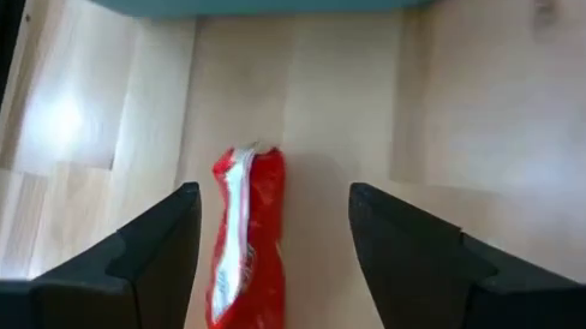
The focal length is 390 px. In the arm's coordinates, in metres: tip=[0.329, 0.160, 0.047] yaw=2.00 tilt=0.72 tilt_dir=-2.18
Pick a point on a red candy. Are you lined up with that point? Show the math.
Red candy: at (244, 241)
Spot straight below the gripper: (319, 208)
Offset right in the picture ≈ -0.021 m
Offset up in the picture ≈ -0.012 m
Picture right, in the arm's axes = (cos(yaw), sin(yaw)) = (cos(2.00), sin(2.00)) = (-0.416, 0.909)
Picture up, in the arm's axes = (-sin(yaw), cos(yaw)) = (-0.909, -0.416)
Move = offset right * picture right + offset up * picture up = -0.021 * (-0.416, 0.909) + (-0.012) * (-0.909, -0.416) = (0.020, -0.014) m
Goal = tip + move = (0.329, 0.160) + (0.020, -0.014) = (0.349, 0.146) m
Distance to move = sqrt(0.020^2 + (-0.014)^2) = 0.024 m
Lined up (within 0.02 m)? 0.024 >= 0.02, so no
